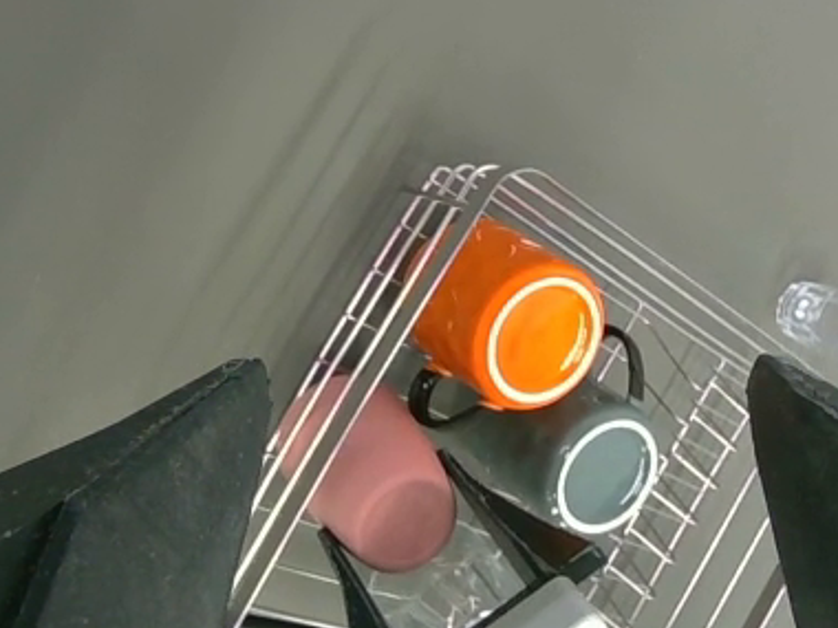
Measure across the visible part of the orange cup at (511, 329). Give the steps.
Physical size ≈ 7.9 cm
Edge pixels: (476, 388), (556, 256)
Apparent size = sqrt((556 - 476)^2 + (388 - 256)^2) = 154 px
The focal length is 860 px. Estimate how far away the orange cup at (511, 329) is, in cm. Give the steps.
Depth = focal length * physical size / apparent size = 860 * 7.9 / 154 = 44.1 cm
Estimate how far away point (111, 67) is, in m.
0.410
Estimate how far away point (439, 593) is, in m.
0.501
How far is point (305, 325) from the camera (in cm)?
49.8
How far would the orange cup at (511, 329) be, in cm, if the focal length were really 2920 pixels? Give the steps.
Depth = focal length * physical size / apparent size = 2920 * 7.9 / 154 = 149.8 cm
